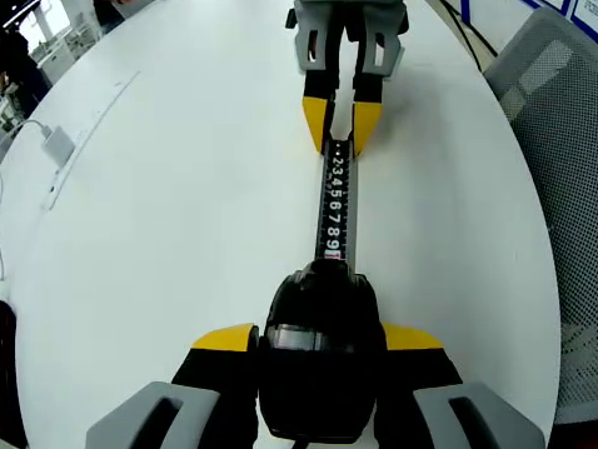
(1) What's the camera's distance to the point at column 217, row 24?
Solution: 42.2 centimeters
(2) What's the z-distance of the point at column 428, row 89 from the camera?
Solution: 25.9 centimeters
(3) Work out how much farther the point at column 439, row 91 lies from the camera than the point at column 255, row 267 does.
Solution: 6.3 centimeters
(4) How far does the camera sit from the point at column 199, row 230?
Solution: 20.9 centimeters
